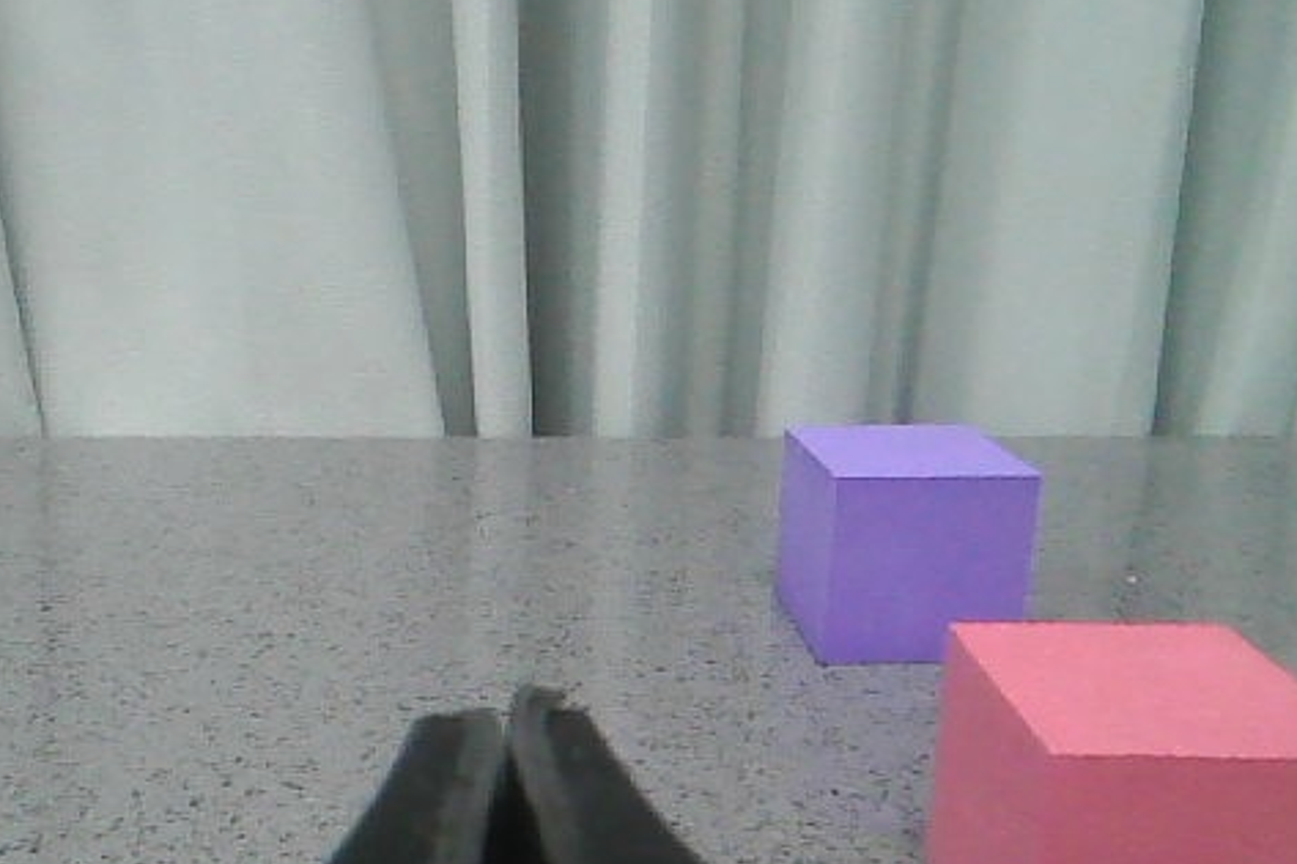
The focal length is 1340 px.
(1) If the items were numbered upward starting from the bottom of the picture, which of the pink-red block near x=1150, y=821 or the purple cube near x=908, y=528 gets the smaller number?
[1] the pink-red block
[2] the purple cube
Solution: [1] the pink-red block
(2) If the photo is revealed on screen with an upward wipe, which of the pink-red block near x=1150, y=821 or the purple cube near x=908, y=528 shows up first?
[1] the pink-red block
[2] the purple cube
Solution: [1] the pink-red block
